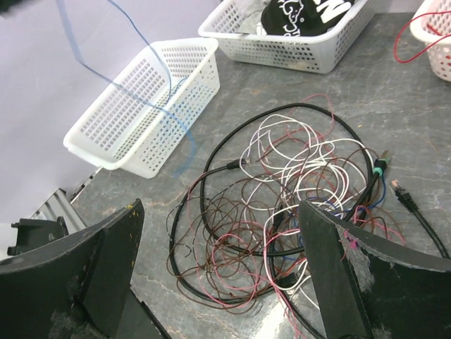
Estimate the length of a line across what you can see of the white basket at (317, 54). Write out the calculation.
Actual span ≈ 29.7 cm
Opposite edges: (208, 36), (356, 36)
Apparent span = 356 − 208 = 148 px
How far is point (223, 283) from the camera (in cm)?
38.4
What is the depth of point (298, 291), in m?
0.338
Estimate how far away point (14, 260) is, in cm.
7.5
